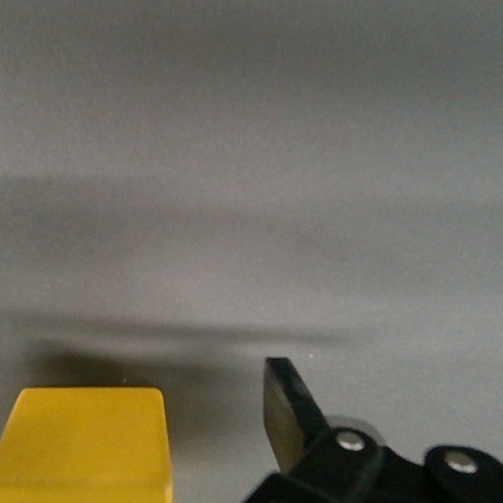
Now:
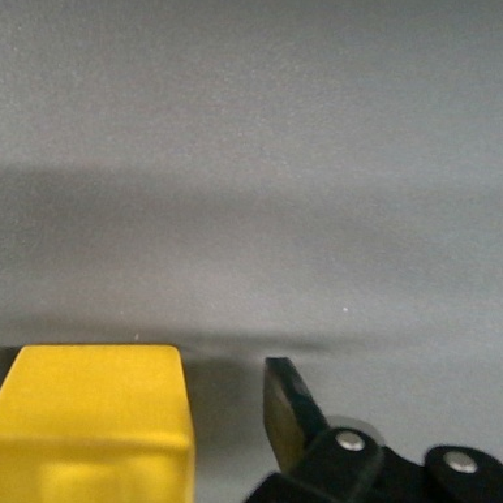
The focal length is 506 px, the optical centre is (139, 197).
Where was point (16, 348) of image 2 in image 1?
[14, 389]
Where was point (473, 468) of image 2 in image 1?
on the gripper
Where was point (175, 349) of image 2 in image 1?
[159, 392]
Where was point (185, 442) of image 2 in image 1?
[165, 486]
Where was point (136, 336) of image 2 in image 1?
[124, 380]
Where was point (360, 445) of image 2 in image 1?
on the gripper
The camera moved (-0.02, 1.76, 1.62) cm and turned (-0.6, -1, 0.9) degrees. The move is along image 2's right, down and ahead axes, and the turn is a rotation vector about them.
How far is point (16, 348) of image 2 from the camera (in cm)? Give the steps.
In image 1: (14, 389)
Lens distortion: small
Corrected for the turn = (14, 389) rotated by (0.6, 1, -0.9) degrees = (27, 384)
Parallax in y = 384 - 348 = 36 px
Pixels from centre = 384 - 197 = 187 px
Depth = (focal length × move down - pixels from centre × move ahead) / parallax = (506 × 1.76 - 187 × 1.62) / 36 = (890.56 - 302.94) / 36 = 587.62 / 36 = 16.3 cm
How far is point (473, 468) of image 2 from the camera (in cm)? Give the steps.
In image 1: it moves with the camera, so can't triangulate
Depth ≈ 9.2 cm
